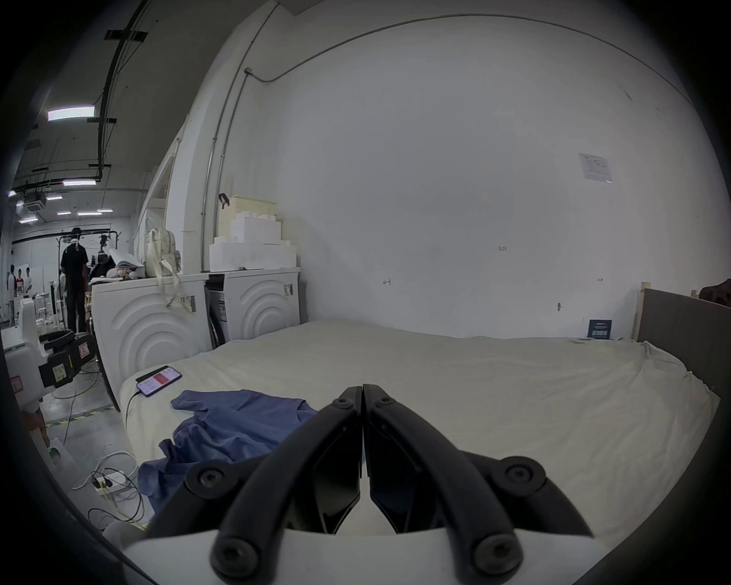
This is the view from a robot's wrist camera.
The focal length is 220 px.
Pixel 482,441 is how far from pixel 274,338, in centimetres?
Around 91.8cm, point to point.
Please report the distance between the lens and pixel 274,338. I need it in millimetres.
959mm or so.
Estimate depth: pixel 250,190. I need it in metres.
Somewhere near 1.798m.
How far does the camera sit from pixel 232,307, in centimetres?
Roughly 96.6cm.
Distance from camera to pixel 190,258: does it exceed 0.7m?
Yes.
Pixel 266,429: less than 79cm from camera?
Yes.
